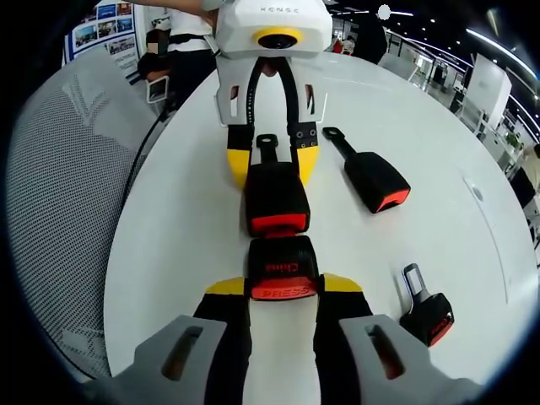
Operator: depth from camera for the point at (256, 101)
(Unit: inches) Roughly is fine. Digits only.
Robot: 12
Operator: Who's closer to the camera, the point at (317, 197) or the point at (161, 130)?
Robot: point at (317, 197)
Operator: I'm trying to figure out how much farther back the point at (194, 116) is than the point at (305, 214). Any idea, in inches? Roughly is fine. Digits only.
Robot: 6
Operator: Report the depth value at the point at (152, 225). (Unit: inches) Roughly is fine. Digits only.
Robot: 6
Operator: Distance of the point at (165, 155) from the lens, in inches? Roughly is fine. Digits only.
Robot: 9
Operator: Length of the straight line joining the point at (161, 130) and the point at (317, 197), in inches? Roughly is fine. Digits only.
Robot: 12
